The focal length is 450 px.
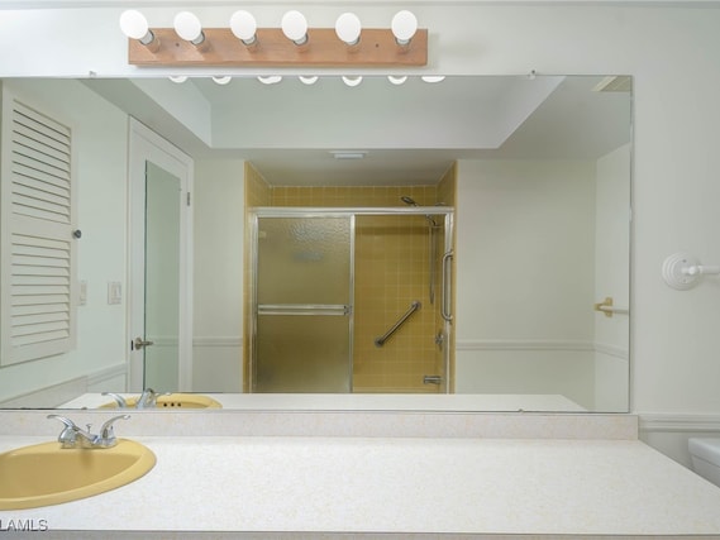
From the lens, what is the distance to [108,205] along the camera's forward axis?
1534 millimetres

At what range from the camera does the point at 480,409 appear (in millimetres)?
1490

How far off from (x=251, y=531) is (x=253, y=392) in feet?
2.07

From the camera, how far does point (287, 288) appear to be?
5.07 feet

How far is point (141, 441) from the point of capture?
1.40 m

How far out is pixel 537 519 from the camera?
3.20 feet

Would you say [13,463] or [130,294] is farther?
[130,294]

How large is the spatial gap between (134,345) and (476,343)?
3.86 ft

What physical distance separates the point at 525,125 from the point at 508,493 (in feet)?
3.71

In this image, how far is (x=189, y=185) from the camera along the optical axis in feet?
5.11

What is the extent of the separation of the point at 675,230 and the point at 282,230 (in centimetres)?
130

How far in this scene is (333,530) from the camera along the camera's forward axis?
94cm

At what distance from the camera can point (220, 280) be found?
1550 mm

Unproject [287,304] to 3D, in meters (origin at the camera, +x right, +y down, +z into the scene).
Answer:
(-0.25, 0.12, 1.55)

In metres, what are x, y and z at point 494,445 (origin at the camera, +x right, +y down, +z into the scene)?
(0.42, 0.55, 1.39)

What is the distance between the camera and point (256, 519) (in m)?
0.97

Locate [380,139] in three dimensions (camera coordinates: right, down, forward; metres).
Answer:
(0.07, -0.44, 1.52)

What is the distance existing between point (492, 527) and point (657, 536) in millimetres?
348

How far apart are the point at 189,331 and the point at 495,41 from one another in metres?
1.42
